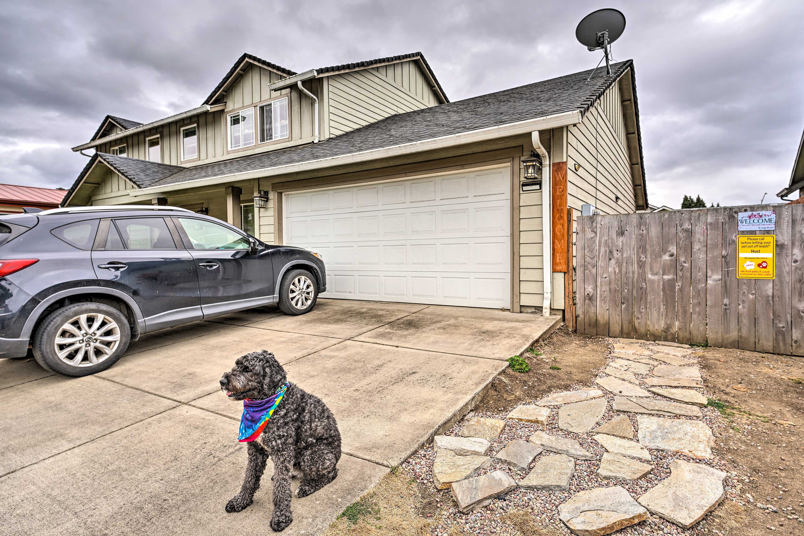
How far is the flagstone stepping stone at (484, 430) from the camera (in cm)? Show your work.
Edge pixels: (462, 427), (501, 432)
Real size ≈ 24.8 cm
Apparent size = √((501 - 462)² + (432 - 427)²) = 39 px
Focal length ≈ 380 px
Distance from the camera = focal length × real size / apparent size = 380 × 24.8 / 39 = 241.6 cm
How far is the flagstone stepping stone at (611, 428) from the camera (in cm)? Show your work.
Edge pixels: (592, 430), (632, 438)
Real size ≈ 25.7 cm
Apparent size = √((632 - 592)² + (438 - 430)²) = 41 px
Distance from the camera = focal length × real size / apparent size = 380 × 25.7 / 41 = 238.2 cm
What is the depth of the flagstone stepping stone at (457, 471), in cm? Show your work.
Edge pixels: (432, 465), (489, 465)
Real size ≈ 29.1 cm
Apparent size = 489 - 432 = 57 px
Distance from the camera = focal length × real size / apparent size = 380 × 29.1 / 57 = 194.0 cm
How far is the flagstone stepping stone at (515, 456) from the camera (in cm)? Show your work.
Edge pixels: (495, 454), (528, 470)
Real size ≈ 19.6 cm
Apparent size = √((528 - 495)² + (470 - 454)²) = 37 px
Distance from the camera = focal length × real size / apparent size = 380 × 19.6 / 37 = 201.3 cm
